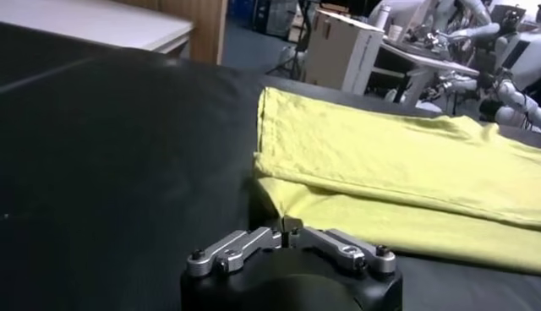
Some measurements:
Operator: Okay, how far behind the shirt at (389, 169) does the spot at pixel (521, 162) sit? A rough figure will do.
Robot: Roughly 11 cm.
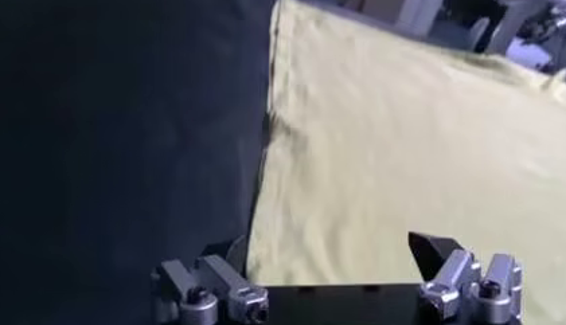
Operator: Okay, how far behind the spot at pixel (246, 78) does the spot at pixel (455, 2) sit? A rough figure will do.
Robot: Roughly 325 cm.
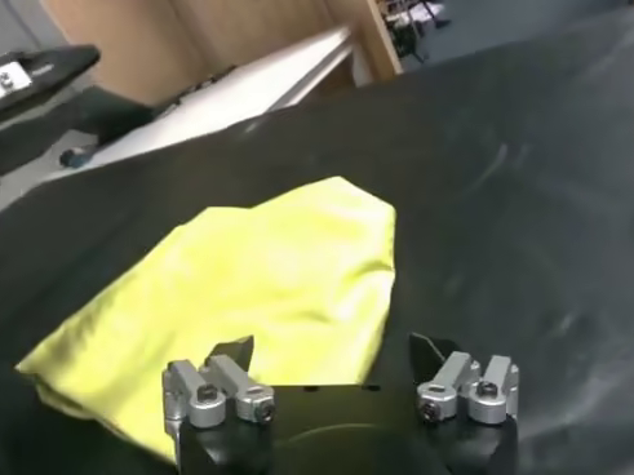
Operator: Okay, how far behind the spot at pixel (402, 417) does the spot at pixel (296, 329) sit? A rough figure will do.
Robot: Roughly 11 cm.
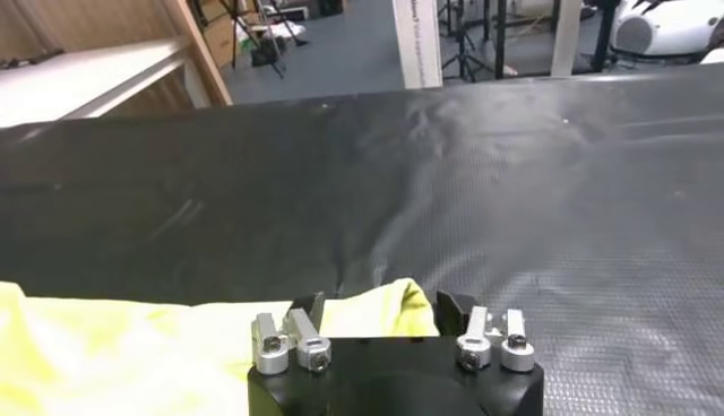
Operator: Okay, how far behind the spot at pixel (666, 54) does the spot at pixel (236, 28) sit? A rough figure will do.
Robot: Roughly 163 cm.
